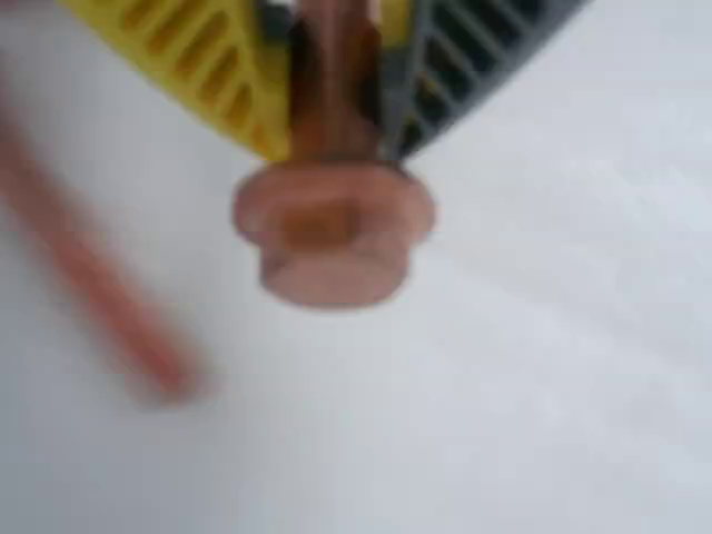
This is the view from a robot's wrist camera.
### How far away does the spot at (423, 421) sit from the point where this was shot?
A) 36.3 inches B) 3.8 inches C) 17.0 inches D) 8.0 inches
D) 8.0 inches

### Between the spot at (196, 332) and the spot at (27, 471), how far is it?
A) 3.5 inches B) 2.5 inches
A) 3.5 inches

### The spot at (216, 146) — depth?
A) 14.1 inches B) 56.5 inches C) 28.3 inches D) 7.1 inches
D) 7.1 inches

